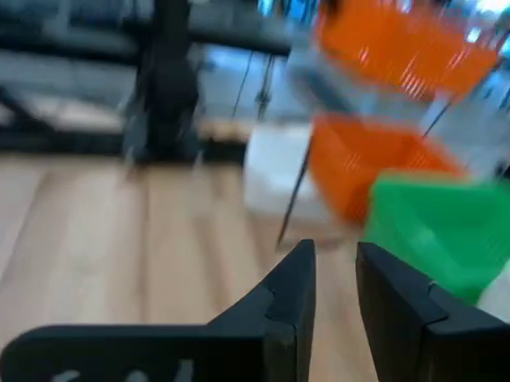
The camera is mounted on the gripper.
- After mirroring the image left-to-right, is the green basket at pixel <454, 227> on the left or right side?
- Left
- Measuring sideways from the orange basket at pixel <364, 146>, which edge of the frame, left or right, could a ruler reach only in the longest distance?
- Left
